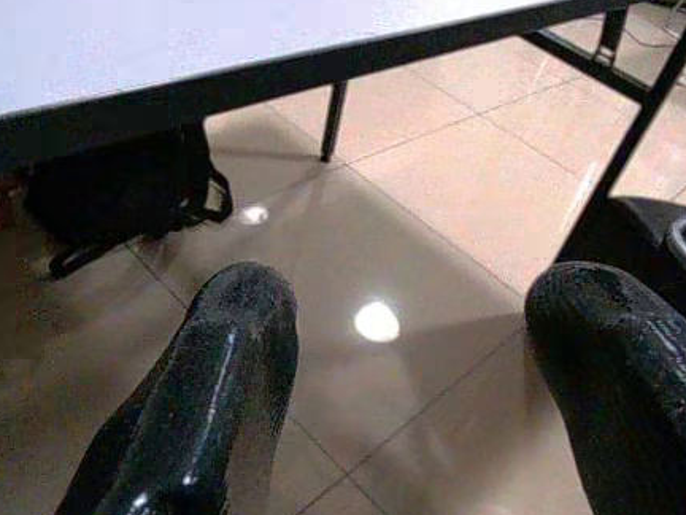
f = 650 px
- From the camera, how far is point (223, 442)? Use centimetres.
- Somewhere near 6.3 centimetres.
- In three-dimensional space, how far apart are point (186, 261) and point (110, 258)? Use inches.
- My estimate is 5.0 inches.
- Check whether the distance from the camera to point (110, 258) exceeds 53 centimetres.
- yes
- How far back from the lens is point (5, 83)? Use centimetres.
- Approximately 18.2 centimetres.
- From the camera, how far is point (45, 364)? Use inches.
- Roughly 36.9 inches.
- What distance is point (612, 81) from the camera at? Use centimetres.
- It's roughly 88.5 centimetres from the lens.
